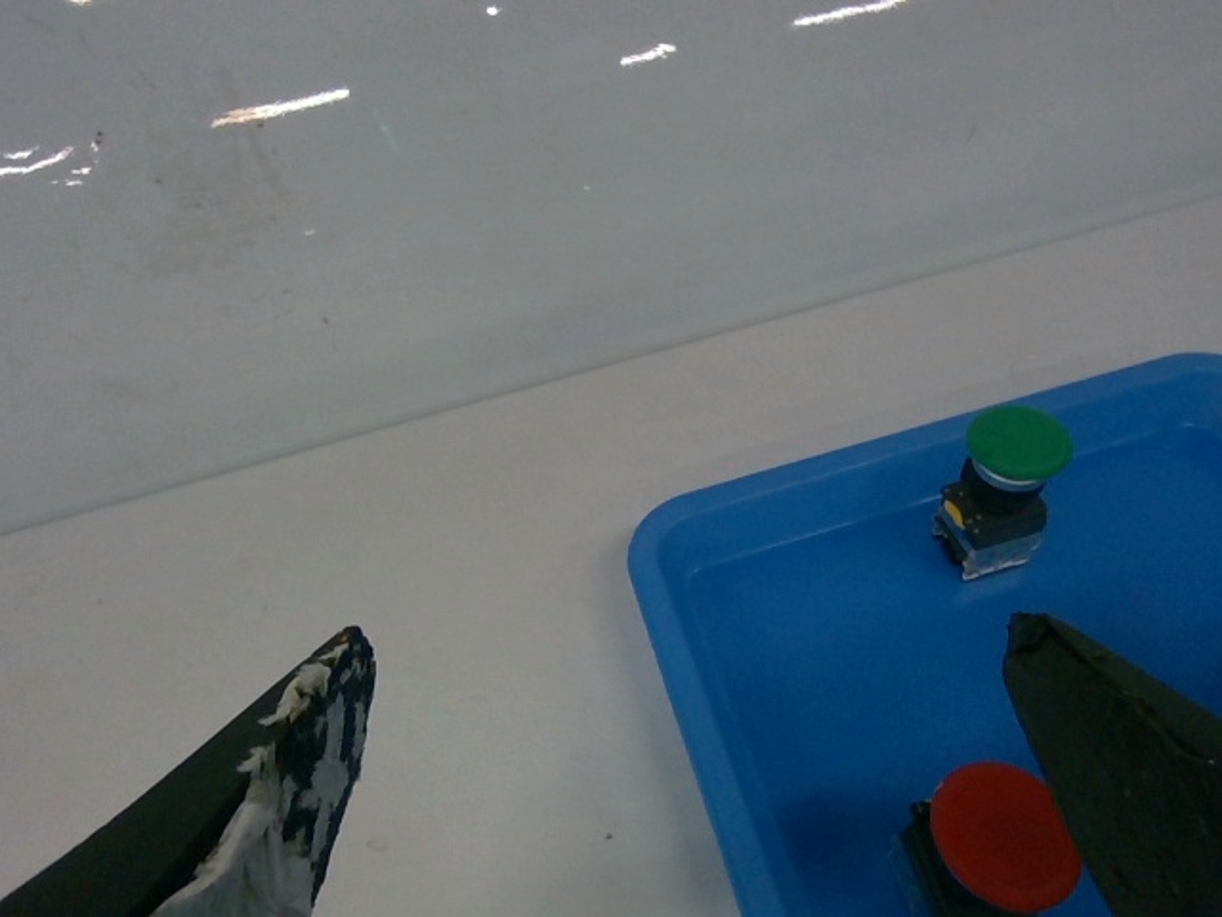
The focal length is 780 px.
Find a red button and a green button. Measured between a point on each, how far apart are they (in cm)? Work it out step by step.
Red button: pixel (978, 831), depth: about 20.9 cm
Green button: pixel (1020, 444), depth: about 30.2 cm
Offset across the image: about 12.4 cm
Depth offset = 30.2 - 20.9 = 9.3 cm
Straight-line distance = sqrt(offset across the image^2 + depth offset^2) = sqrt(12.4^2 + 9.3^2) = 15.5 cm
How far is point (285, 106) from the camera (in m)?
0.401
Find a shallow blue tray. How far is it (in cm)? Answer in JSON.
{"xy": [829, 654], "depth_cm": 33.2}
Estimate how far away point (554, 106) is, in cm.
43.2
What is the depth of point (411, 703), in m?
0.345
